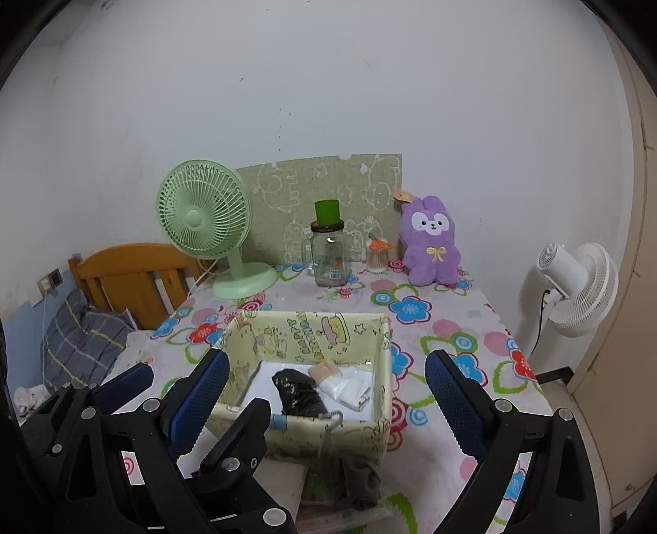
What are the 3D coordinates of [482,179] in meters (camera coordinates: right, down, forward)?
(0.415, -0.272, 0.540)

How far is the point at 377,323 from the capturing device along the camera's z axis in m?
0.299

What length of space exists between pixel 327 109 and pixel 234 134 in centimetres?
25.1

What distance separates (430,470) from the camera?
0.642 feet

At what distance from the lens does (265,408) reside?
0.113m

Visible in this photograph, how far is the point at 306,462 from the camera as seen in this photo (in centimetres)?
20.0

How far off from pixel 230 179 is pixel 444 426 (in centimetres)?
51.6

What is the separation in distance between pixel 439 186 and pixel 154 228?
0.876m

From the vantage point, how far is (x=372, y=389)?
291mm

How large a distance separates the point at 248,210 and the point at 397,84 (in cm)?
47.1

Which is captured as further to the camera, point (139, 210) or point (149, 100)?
point (139, 210)

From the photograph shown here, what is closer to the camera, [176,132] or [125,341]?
[176,132]

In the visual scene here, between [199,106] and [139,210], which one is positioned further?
[139,210]

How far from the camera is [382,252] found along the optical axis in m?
0.586

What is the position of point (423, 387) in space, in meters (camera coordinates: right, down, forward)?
(0.130, 0.142, 0.301)

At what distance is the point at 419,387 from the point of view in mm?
301

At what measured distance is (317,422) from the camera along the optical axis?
0.177 m
